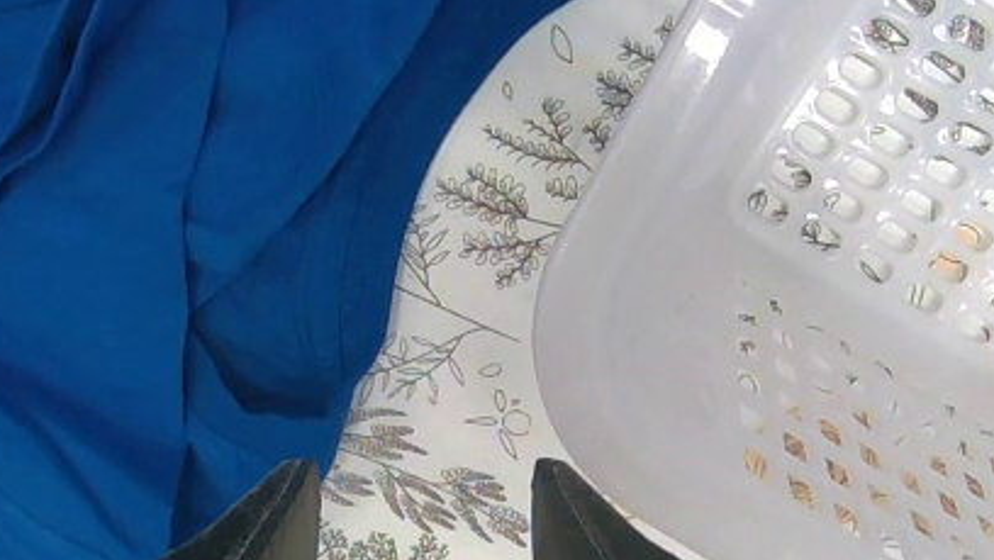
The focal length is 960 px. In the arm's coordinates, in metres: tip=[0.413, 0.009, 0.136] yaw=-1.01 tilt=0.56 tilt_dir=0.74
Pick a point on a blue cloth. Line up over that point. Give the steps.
Blue cloth: at (130, 37)
Spot straight below the gripper: (478, 289)
Error right in the picture ≈ -0.087 m
Error up in the picture ≈ 0.066 m
Picture right, in the arm's axes = (cos(yaw), sin(yaw)) = (cos(-1.01), sin(-1.01)) = (0.532, -0.847)
Picture up, in the arm's axes = (-sin(yaw), cos(yaw)) = (0.847, 0.532)
Move = error right × picture right + error up × picture up = -0.087 × (0.532, -0.847) + 0.066 × (0.847, 0.532) = (0.010, 0.109) m
Goal = tip + move = (0.413, 0.009) + (0.010, 0.109) = (0.423, 0.118) m
Distance to move = √(0.010² + 0.109²) = 0.109 m
Lined up before moving (within 0.02 m)? 0.109 ≥ 0.02, so no
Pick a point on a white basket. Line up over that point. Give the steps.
White basket: at (873, 337)
Spot straight below the gripper: (478, 289)
Error right in the picture ≈ 0.103 m
Error up in the picture ≈ -0.007 m
Picture right, in the arm's axes = (cos(yaw), sin(yaw)) = (cos(-1.01), sin(-1.01)) = (0.532, -0.847)
Picture up, in the arm's axes = (-sin(yaw), cos(yaw)) = (0.847, 0.532)
Move = error right × picture right + error up × picture up = 0.103 × (0.532, -0.847) + (-0.007) × (0.847, 0.532) = (0.049, -0.091) m
Goal = tip + move = (0.413, 0.009) + (0.049, -0.091) = (0.462, -0.082) m
Distance to move = √(0.049² + (-0.091)²) = 0.103 m
Lined up before moving (within 0.02 m)? 0.103 ≥ 0.02, so no
